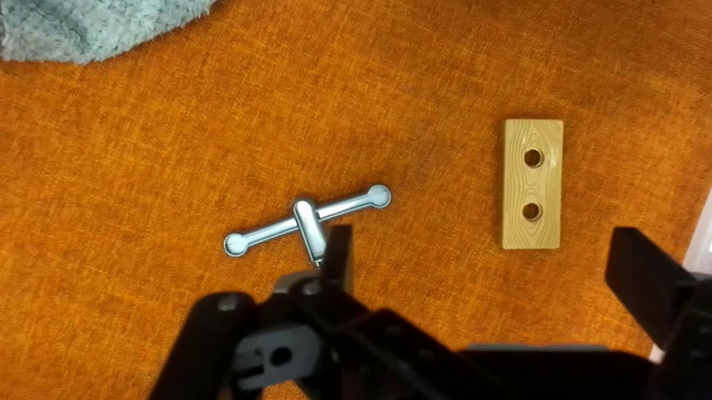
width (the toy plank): 1.6 inches.
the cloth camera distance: 11.1 inches.
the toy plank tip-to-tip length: 3.5 inches.
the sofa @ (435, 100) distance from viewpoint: 12.6 inches.
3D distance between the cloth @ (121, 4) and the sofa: 7.9 inches.
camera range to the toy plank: 12.4 inches.
